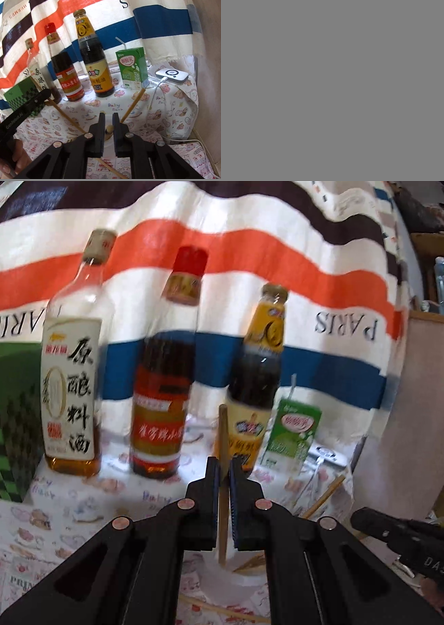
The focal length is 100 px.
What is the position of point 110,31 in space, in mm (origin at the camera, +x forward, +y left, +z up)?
(243, 0, 156)

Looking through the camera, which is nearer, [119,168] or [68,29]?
[119,168]

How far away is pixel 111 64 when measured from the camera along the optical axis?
12.14 inches

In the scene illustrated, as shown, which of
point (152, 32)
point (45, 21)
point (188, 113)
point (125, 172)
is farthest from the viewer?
point (188, 113)

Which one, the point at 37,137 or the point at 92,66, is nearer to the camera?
the point at 92,66

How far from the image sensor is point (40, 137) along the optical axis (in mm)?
372

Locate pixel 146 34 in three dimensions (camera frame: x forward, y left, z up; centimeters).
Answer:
(16.4, -6.8, 10.4)

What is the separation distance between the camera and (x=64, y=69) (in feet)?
0.86

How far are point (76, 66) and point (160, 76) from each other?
25.6 centimetres

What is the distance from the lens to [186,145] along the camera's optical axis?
0.20 meters

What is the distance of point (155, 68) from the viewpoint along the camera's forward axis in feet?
1.01

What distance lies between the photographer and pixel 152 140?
251 mm

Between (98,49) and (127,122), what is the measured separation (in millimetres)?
223

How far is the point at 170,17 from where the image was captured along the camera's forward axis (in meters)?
0.14

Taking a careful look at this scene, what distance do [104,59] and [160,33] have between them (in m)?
0.14

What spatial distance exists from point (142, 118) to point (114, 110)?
89mm

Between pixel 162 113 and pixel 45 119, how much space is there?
0.41m

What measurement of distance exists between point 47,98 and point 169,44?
0.25m

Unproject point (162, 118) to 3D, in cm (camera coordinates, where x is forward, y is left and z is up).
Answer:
(28.6, -16.5, -9.2)

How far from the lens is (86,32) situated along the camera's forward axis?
0.20m

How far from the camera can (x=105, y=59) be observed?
245 mm

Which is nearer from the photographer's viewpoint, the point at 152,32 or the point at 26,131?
the point at 152,32

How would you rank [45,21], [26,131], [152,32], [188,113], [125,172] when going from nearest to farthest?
1. [152,32]
2. [125,172]
3. [45,21]
4. [188,113]
5. [26,131]
